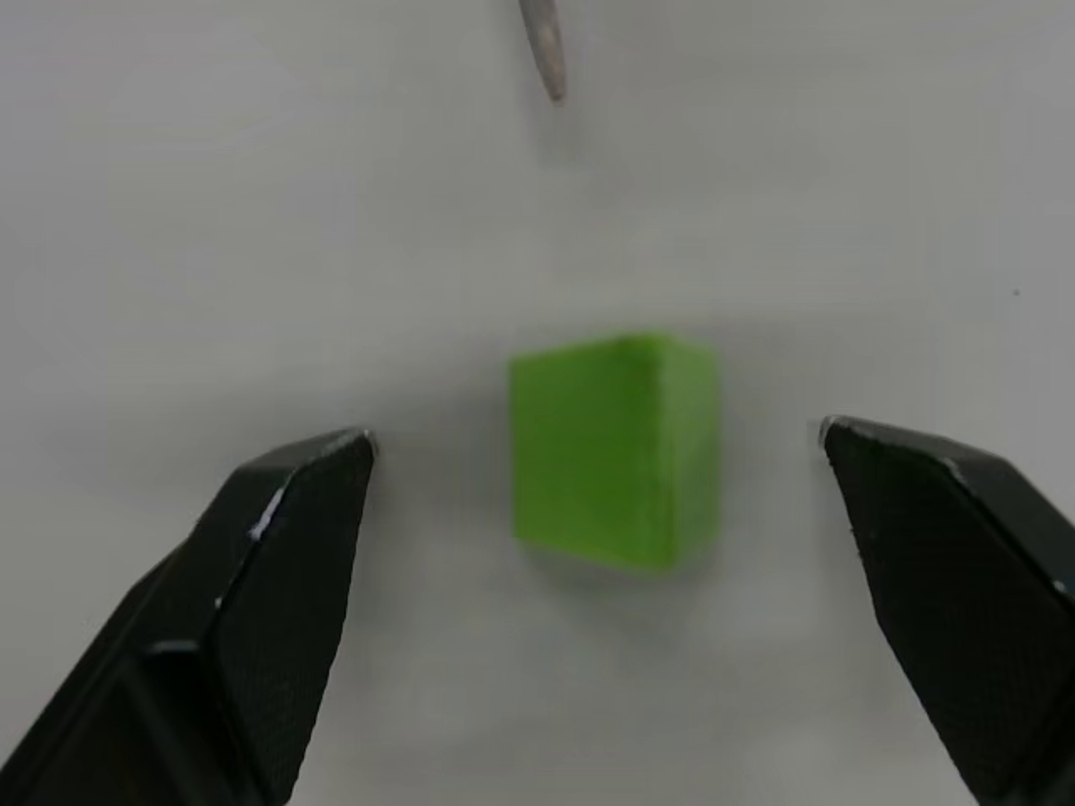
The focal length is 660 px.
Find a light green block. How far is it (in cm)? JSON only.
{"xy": [613, 418], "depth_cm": 8.5}
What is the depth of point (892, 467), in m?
0.08
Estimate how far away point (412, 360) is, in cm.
10.2
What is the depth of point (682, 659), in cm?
10.1
